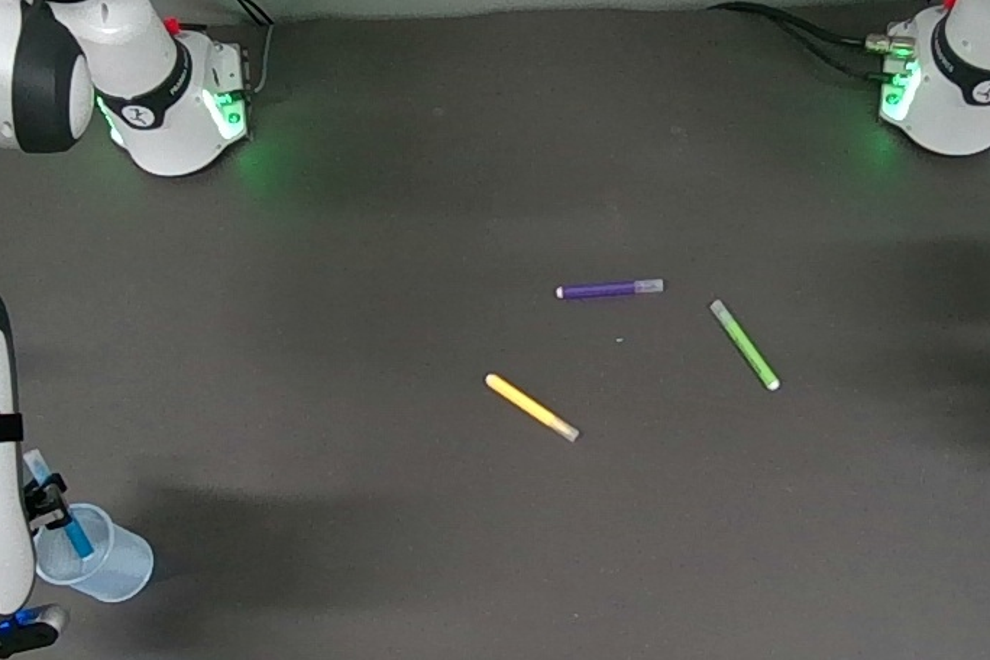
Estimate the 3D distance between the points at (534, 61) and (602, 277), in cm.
34.2
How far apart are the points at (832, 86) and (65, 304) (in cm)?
104.9
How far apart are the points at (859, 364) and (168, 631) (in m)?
0.855
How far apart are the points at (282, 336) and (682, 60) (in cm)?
65.6
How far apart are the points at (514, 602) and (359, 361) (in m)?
0.357
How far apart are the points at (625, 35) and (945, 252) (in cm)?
52.4
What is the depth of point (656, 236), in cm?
120.3
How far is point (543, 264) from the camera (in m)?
1.198
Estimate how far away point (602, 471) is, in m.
1.103
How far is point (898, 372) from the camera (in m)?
1.125
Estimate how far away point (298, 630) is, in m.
1.050
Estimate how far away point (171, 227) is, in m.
1.239
